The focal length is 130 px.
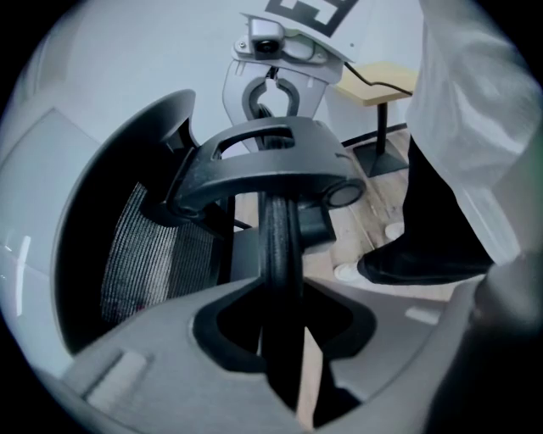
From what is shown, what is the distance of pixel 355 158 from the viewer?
1024 mm

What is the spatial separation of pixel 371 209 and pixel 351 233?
24.1cm

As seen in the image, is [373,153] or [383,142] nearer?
[383,142]

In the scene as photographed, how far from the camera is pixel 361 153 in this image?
1.004 m

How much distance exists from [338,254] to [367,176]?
0.699m

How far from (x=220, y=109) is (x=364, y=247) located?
4.637ft

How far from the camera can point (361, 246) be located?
0.780 metres

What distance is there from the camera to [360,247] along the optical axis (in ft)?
2.566

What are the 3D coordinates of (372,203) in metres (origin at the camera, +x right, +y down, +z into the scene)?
(0.759, -0.096, 0.835)

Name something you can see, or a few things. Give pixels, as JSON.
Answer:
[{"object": "headrest bracket", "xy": [263, 161]}]

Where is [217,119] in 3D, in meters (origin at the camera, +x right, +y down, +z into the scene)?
(-0.418, -0.728, 0.774)

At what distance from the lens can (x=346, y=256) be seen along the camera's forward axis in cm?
80.9

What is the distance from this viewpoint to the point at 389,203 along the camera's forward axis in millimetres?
767

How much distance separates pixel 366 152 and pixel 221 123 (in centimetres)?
127.9

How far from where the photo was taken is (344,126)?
95.3 cm

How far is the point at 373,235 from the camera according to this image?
0.763 metres
